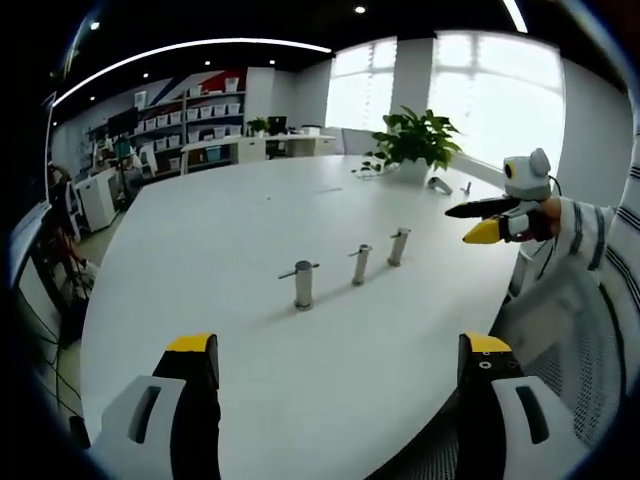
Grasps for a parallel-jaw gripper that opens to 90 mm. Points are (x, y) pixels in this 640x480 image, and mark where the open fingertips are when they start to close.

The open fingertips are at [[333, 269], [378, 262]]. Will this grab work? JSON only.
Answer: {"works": true}

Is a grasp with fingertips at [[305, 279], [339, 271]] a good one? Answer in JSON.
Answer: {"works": false, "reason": "misses"}

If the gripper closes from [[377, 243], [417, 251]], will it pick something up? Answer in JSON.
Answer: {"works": true}

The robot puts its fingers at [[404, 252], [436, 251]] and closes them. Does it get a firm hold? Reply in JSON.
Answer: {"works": false, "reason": "slips"}

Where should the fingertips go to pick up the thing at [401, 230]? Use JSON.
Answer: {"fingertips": [[386, 242], [410, 249]]}

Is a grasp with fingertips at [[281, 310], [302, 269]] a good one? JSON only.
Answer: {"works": true}

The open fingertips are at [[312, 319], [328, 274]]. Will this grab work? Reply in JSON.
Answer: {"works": false, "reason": "slips"}

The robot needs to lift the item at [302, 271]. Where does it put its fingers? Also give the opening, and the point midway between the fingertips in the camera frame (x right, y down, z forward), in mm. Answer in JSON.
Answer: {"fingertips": [[288, 303], [313, 272]], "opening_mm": 63, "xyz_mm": [-40, 50, 250]}

